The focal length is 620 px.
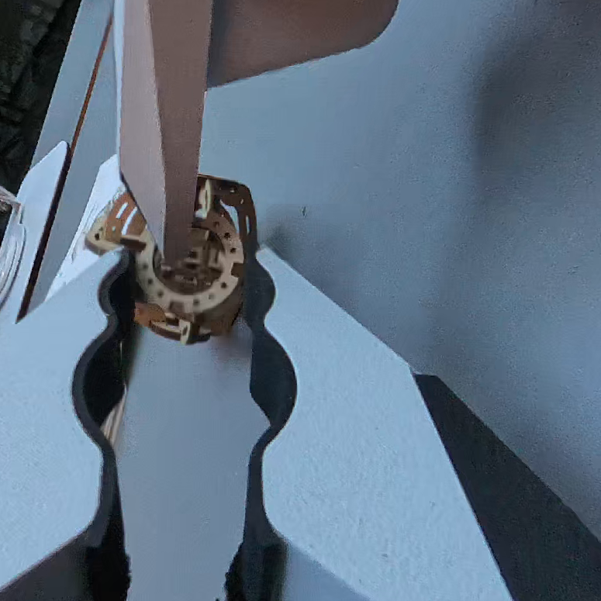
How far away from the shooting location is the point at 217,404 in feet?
0.687

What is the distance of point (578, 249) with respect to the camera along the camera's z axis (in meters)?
0.130

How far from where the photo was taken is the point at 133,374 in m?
0.267

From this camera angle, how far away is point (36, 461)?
0.075m

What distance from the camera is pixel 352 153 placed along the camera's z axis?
195 mm

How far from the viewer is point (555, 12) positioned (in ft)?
0.502

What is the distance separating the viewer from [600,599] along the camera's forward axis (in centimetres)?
7.1
